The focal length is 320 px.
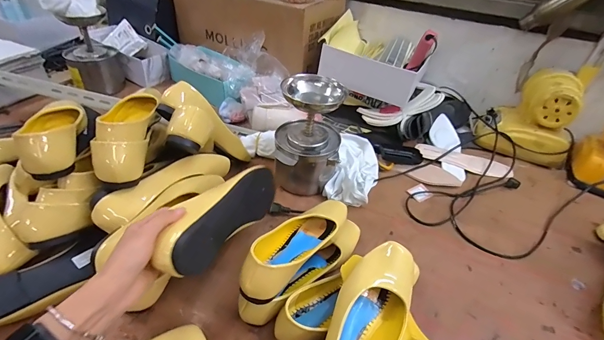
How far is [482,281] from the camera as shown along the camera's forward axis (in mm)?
549

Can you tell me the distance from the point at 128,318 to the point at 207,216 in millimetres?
221

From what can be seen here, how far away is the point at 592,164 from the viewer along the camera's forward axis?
77.5 cm

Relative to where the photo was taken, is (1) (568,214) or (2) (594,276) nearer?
(2) (594,276)

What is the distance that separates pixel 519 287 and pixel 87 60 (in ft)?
3.823

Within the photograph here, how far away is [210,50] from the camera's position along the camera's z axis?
106.8 centimetres

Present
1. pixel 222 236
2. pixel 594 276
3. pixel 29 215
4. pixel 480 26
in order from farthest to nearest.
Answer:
pixel 480 26
pixel 594 276
pixel 29 215
pixel 222 236

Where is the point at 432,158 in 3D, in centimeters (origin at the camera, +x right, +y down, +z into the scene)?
(33.1, -2.9, 82.3)

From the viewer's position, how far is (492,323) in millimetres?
498

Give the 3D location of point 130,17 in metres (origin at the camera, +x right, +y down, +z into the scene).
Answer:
(-0.572, -0.510, 1.079)

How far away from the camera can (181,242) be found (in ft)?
1.202

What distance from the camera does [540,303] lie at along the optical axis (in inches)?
20.86

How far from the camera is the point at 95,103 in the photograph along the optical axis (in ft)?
2.591

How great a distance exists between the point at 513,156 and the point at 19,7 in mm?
1742

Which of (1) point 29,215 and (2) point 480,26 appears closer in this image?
(1) point 29,215

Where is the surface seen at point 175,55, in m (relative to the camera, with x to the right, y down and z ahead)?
(-0.375, -0.341, 0.961)

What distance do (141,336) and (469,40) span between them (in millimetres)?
1056

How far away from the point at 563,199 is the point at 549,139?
7.07 inches

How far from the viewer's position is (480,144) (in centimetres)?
87.0

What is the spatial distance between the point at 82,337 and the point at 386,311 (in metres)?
0.365

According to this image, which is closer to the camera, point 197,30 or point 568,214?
point 568,214

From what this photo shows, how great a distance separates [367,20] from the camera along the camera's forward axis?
41.57 inches

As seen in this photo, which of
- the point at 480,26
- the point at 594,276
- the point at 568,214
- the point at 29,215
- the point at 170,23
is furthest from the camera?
the point at 170,23
